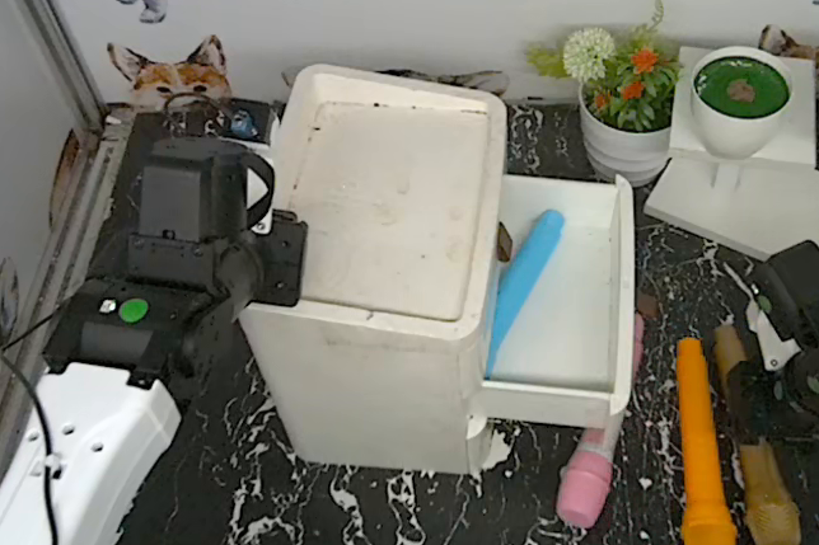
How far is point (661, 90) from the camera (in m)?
1.037
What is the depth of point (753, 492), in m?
0.881
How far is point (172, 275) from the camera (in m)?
0.568
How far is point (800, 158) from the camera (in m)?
0.981
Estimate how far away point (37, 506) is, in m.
0.450
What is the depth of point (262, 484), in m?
0.913
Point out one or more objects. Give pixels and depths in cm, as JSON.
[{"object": "white cup green inside", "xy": [739, 97], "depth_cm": 92.5}]
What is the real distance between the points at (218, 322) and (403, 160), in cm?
33.8
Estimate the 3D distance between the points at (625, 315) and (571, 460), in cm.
15.4
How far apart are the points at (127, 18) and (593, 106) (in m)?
0.577
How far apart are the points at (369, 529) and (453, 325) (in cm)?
27.3
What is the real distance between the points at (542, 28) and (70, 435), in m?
0.793
